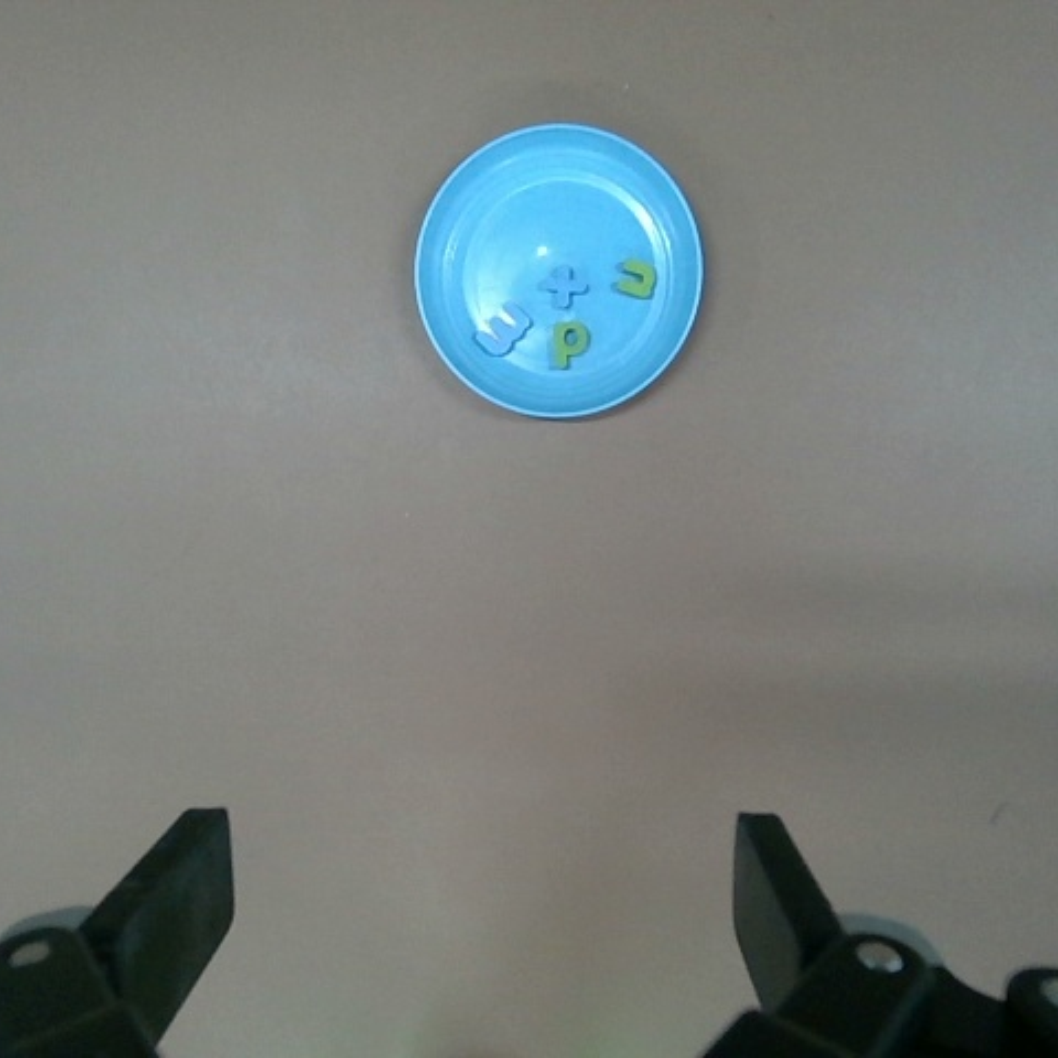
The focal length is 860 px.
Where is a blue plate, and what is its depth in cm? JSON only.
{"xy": [560, 270], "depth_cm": 61.0}
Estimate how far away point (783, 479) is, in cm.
62.3
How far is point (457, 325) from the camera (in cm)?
61.2
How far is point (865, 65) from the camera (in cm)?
59.2
